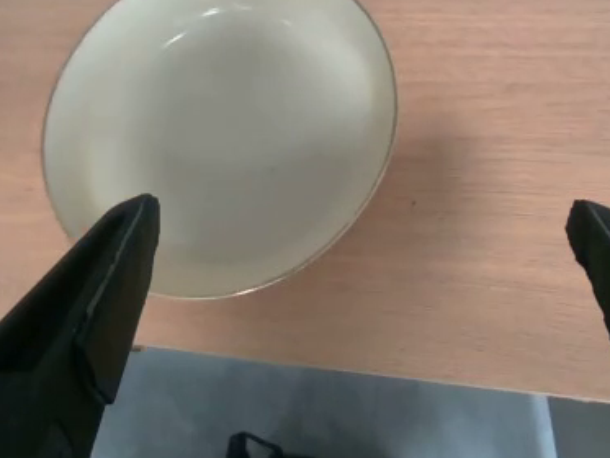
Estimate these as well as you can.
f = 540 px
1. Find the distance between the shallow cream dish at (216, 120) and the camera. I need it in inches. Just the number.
10.2
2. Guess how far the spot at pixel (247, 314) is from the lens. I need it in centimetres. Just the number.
22.9
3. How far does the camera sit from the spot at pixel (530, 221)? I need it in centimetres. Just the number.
22.4
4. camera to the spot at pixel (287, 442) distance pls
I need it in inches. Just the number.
36.0
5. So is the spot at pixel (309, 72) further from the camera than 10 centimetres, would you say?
yes
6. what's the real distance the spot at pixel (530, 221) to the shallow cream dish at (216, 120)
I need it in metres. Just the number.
0.151
